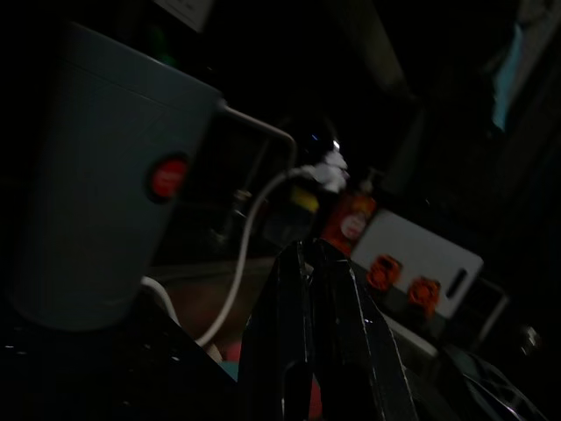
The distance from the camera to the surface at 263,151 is 64 centimetres.
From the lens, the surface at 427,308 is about 83 centimetres away.
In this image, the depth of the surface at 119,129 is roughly 25 centimetres.
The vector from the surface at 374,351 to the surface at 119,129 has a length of 24 centimetres.
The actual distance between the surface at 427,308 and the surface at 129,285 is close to 72 centimetres.
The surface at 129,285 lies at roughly 32 centimetres from the camera.
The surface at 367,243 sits 99 centimetres from the camera.
